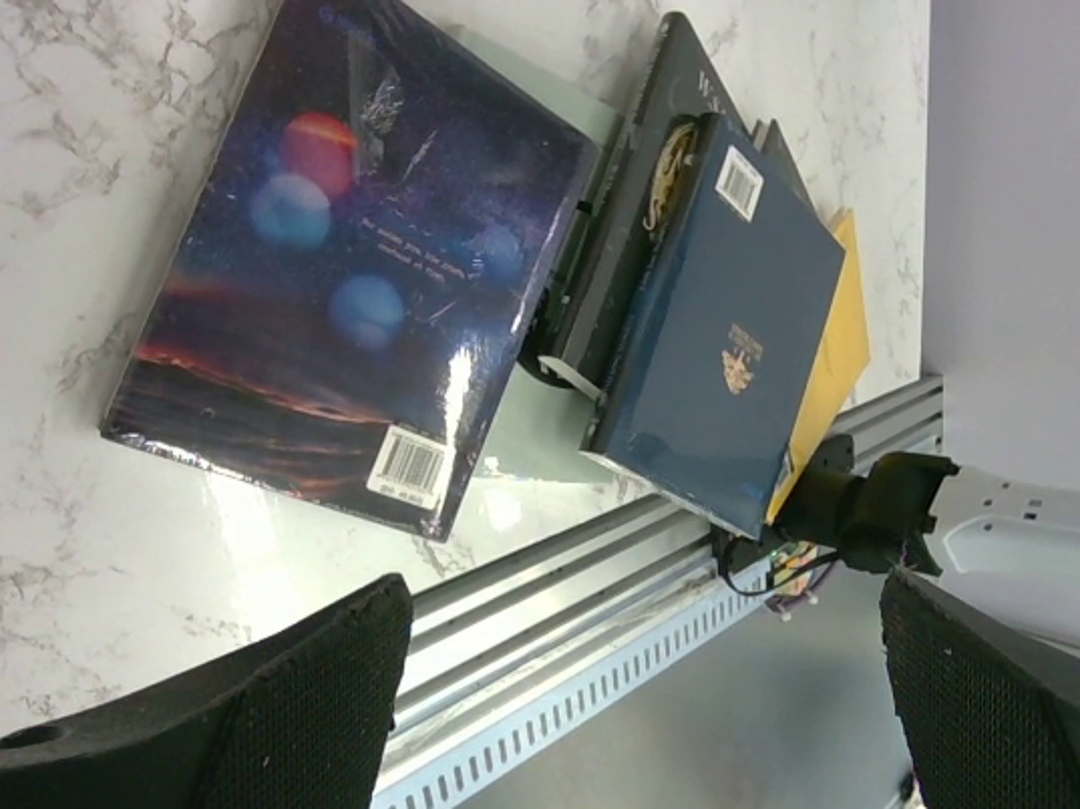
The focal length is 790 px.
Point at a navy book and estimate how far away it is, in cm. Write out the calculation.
Pixel: (340, 316)
Edges: (200, 198), (526, 325)
Span in pixels = √((526 − 200)² + (325 − 198)²) = 350 px
Actual span ≈ 14.6 cm
Distance = focal length × actual span ÷ span in pixels = 790 × 14.6 ÷ 350 = 33.0 cm
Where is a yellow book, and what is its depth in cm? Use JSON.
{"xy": [841, 363], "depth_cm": 66.5}
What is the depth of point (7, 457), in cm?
29.1
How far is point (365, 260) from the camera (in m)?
0.341
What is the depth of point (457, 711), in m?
0.459
